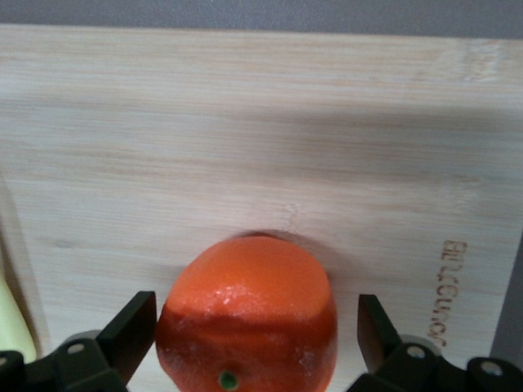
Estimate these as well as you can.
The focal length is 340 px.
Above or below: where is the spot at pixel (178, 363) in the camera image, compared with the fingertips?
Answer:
below
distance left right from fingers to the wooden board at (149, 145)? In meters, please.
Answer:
left: 0.050 metres
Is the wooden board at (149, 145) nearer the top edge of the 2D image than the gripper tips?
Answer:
yes
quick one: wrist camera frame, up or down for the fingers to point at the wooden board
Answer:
up
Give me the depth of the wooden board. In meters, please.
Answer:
around 0.160 metres
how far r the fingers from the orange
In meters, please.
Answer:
around 0.047 metres
